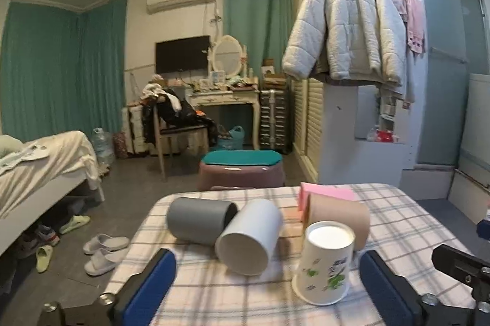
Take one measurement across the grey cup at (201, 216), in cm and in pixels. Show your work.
Real span ≈ 6.7 cm
Edges: (199, 243), (203, 199)
Span in the image = √((203 - 199)² + (243 - 199)²) = 44 px
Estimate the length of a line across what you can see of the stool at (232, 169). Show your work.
Real span ≈ 32.0 cm
Edges: (199, 171), (283, 167)
Span in the image = √((283 - 199)² + (171 - 167)²) = 84 px
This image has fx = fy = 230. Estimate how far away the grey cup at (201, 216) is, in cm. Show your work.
Depth = focal length · real span / span in the image = 230 · 6.7 / 44 = 35.0 cm
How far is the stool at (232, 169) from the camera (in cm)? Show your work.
Depth = focal length · real span / span in the image = 230 · 32.0 / 84 = 87.6 cm
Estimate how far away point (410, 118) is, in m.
1.25
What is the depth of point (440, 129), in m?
1.31
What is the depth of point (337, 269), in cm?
22.4
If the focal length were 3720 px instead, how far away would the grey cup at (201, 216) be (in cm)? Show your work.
Depth = focal length · real span / span in the image = 3720 · 6.7 / 44 = 566.5 cm
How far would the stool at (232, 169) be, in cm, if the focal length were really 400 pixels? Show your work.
Depth = focal length · real span / span in the image = 400 · 32.0 / 84 = 152.4 cm
